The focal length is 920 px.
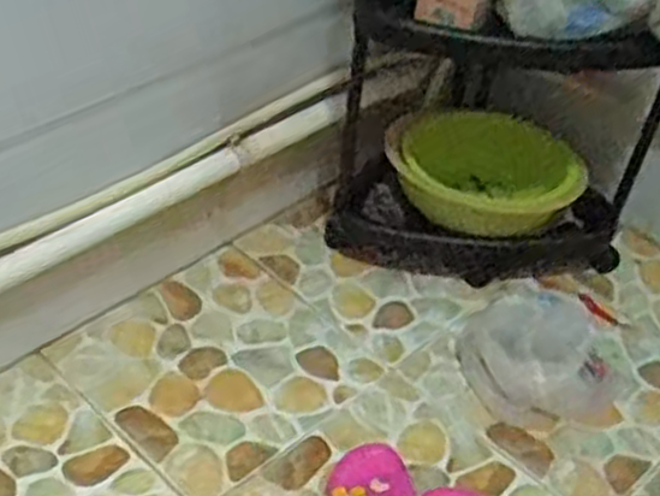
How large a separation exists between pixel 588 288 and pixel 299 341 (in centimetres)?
39.1

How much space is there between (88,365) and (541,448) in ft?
1.754

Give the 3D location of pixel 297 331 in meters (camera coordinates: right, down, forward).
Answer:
(-0.040, 0.104, 1.137)

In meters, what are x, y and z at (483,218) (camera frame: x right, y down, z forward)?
(0.196, -0.036, 1.185)

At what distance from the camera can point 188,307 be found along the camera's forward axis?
115.4 cm

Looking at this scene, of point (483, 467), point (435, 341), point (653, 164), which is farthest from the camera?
point (653, 164)

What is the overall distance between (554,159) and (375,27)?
321mm

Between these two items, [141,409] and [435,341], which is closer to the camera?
[141,409]

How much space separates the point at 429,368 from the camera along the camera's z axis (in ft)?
3.646

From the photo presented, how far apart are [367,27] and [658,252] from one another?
535 mm

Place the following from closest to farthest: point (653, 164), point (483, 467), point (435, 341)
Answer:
point (483, 467) < point (435, 341) < point (653, 164)

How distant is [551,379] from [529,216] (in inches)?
8.98

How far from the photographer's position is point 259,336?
1.124 metres

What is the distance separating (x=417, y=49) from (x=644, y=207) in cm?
49.6

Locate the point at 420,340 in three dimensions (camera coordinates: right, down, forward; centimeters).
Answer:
(11.2, 11.5, 114.1)

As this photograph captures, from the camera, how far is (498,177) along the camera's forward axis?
4.086 ft

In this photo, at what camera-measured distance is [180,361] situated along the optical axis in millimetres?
1085

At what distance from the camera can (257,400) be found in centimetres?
105.4

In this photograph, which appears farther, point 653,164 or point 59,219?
point 653,164

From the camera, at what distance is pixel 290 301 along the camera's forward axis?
1.174 m

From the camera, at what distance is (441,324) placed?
1154mm

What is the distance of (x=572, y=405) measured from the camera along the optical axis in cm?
105.5
